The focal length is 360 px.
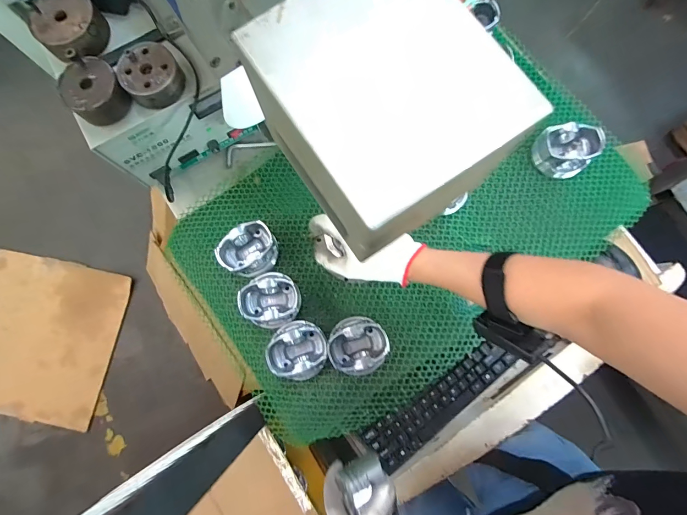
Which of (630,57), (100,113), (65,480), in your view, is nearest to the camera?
(100,113)

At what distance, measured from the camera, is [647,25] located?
1445 mm

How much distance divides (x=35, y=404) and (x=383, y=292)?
1397 millimetres

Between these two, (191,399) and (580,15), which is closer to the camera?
(191,399)

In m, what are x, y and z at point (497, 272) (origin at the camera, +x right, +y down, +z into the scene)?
(0.150, 0.015, 0.351)

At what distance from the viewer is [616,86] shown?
1.438 meters

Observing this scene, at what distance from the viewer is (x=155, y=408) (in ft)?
4.084

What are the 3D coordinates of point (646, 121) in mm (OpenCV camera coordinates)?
(1162, -520, 1408)

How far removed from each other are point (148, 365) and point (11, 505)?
56.3cm

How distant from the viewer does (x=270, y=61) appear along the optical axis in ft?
0.529

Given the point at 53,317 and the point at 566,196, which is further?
the point at 53,317

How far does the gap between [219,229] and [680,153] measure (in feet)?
5.563

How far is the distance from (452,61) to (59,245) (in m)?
1.620

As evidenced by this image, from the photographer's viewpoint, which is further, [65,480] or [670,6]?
[670,6]

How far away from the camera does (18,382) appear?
122.9 centimetres

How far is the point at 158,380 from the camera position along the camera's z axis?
4.140ft

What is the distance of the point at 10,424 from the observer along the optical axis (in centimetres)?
117.2

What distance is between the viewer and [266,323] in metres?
0.509

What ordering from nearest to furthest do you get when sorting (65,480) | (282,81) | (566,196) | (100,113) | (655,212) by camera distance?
1. (282,81)
2. (100,113)
3. (566,196)
4. (655,212)
5. (65,480)

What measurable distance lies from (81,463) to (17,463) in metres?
0.191

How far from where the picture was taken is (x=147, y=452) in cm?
121.8

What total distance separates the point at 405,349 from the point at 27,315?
1527 millimetres

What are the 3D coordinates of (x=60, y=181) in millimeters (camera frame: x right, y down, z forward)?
(-1036, -279, 1278)
